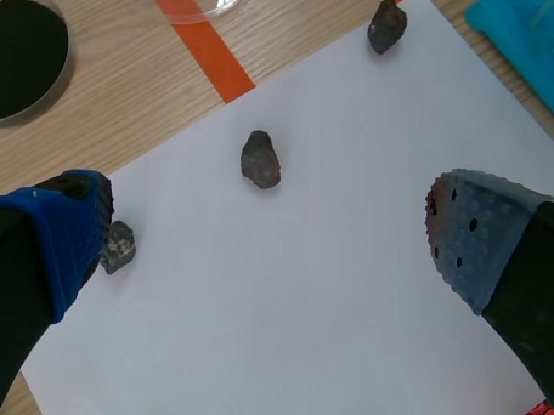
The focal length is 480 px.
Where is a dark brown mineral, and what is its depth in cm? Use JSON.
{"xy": [389, 22], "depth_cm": 25.6}
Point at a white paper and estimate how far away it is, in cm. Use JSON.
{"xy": [284, 331], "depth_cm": 23.4}
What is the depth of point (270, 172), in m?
0.241
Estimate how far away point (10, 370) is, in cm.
8.9
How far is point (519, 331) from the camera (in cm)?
9.1
